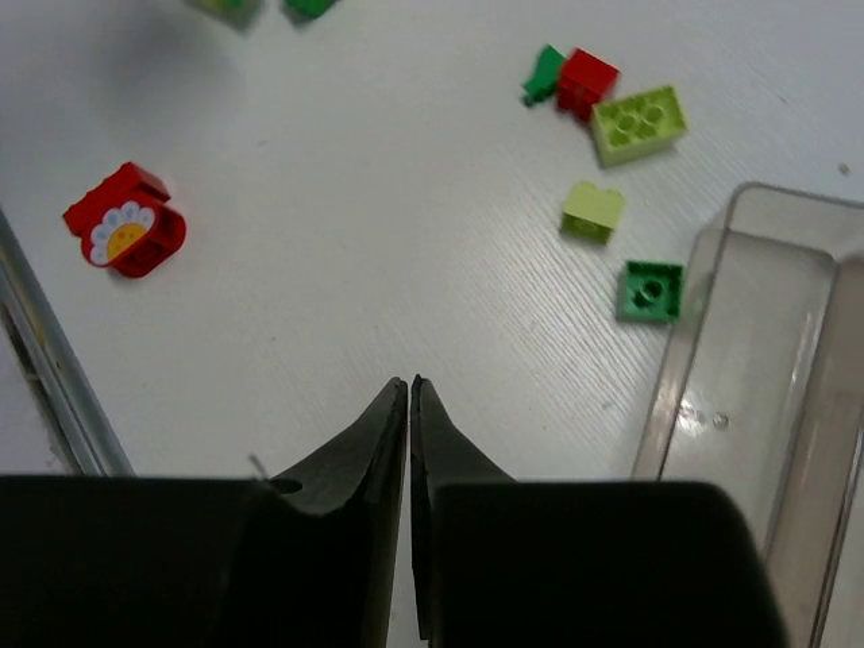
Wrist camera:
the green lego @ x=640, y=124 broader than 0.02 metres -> yes
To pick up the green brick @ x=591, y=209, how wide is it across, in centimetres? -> 3.1 centimetres
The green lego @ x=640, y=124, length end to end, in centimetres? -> 5.2 centimetres
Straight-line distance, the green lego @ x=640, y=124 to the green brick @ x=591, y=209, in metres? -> 0.067 metres
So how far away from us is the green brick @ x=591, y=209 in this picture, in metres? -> 0.300 metres
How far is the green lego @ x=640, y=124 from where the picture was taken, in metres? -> 0.316 metres
